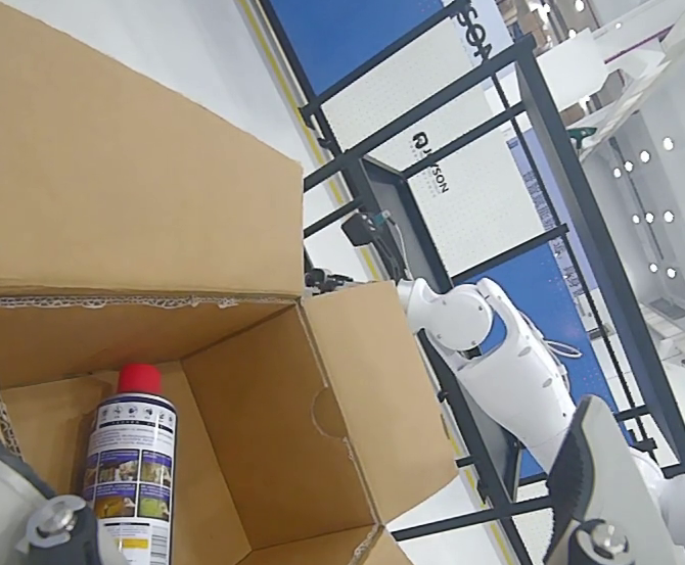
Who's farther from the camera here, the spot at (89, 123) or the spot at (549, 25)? The spot at (549, 25) sits farther back.
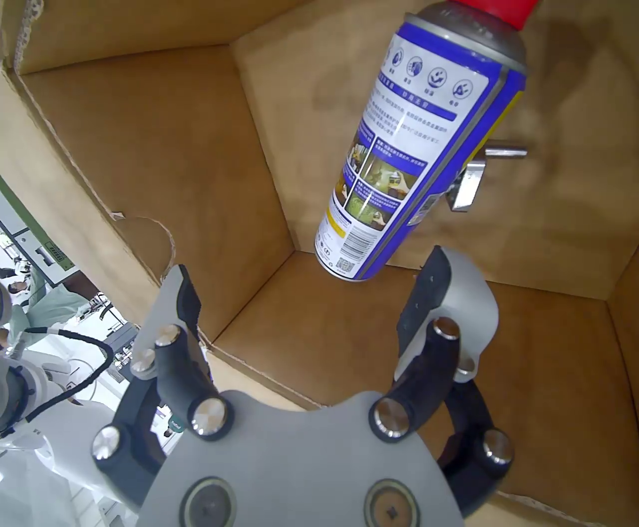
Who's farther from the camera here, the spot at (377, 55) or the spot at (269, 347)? The spot at (269, 347) sits farther back.
